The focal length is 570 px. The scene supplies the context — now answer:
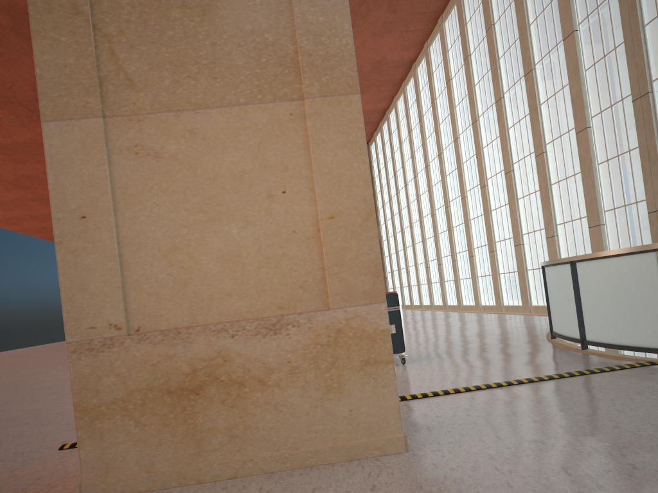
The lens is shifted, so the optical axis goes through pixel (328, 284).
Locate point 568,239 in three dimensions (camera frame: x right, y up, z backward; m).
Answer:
(9.55, 1.76, -22.68)

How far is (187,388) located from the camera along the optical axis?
5329 millimetres

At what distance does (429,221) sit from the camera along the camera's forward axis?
4176cm

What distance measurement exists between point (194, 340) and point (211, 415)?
28.5 inches

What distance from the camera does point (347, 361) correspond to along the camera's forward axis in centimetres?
547

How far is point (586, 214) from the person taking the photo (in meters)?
21.2

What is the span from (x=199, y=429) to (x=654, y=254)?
22.8ft

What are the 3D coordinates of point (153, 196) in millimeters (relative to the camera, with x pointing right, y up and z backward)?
(-1667, 826, -5395)

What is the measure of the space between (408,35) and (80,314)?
35.2 m

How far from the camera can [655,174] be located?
17.0 m

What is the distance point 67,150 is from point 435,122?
34335 millimetres

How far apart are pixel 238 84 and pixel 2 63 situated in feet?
113

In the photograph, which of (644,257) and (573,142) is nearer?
(644,257)

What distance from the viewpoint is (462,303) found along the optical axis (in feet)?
119

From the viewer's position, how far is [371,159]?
6005 cm

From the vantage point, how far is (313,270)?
5.50 meters

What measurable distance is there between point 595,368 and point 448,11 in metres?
29.3

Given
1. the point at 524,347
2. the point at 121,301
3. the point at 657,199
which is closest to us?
the point at 121,301

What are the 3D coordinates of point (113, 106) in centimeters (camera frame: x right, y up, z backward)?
(-204, 168, -539)

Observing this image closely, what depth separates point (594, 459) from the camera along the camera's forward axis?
460 centimetres

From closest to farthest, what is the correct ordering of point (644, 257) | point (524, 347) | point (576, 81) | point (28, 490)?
1. point (28, 490)
2. point (644, 257)
3. point (524, 347)
4. point (576, 81)

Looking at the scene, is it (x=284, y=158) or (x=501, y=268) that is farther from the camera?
(x=501, y=268)
